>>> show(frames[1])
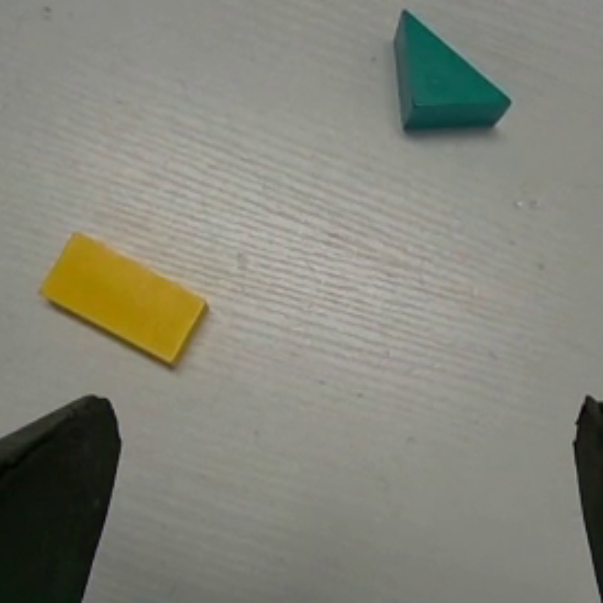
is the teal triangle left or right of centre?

Right.

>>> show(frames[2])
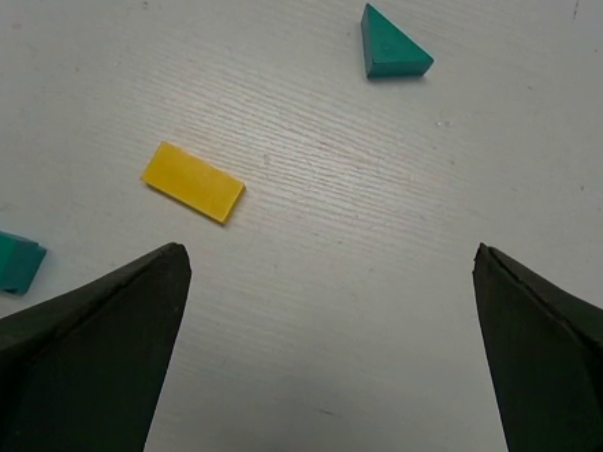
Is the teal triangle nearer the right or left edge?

Right.

